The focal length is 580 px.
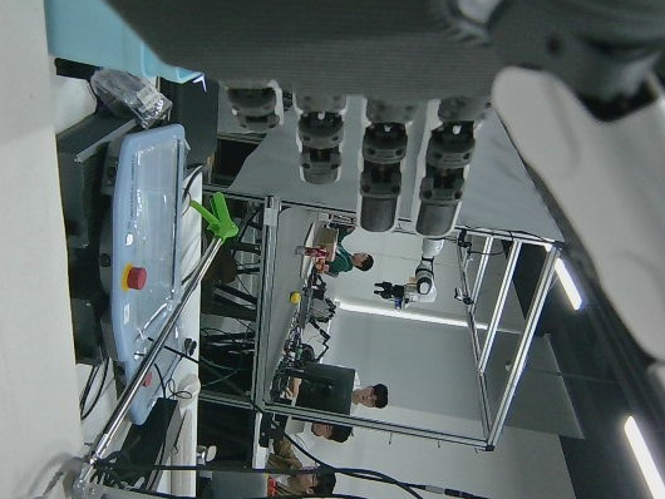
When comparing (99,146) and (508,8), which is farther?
(99,146)

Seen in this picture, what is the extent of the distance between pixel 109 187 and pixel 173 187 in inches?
7.38

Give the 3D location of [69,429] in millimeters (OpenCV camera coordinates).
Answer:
(-306, 210, 676)

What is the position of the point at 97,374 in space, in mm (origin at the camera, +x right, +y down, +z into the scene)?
(-368, 195, 907)

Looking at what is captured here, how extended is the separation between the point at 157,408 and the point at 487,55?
3.729 feet

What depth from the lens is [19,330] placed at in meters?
0.540

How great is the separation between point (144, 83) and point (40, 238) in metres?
0.327

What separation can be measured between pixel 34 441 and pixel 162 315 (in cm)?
30.2

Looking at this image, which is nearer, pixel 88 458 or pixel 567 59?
pixel 567 59

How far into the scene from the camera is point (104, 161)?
0.680 meters

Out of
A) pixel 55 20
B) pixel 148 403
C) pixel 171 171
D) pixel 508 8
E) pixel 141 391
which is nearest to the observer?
pixel 508 8

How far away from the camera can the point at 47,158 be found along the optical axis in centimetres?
53.4

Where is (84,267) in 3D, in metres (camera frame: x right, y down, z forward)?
(-0.308, 0.023, 0.716)

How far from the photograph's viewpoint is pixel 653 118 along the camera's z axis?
7.7 cm

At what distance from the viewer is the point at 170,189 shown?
0.846m

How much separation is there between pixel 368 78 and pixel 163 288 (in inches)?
32.28

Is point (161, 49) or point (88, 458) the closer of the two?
point (161, 49)

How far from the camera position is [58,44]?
512mm

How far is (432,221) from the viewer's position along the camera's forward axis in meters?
0.242

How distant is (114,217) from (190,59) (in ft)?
2.049

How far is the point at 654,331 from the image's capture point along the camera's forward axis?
0.089 metres

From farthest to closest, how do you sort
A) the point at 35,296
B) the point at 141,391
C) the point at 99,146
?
the point at 141,391, the point at 99,146, the point at 35,296

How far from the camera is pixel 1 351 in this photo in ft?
1.704
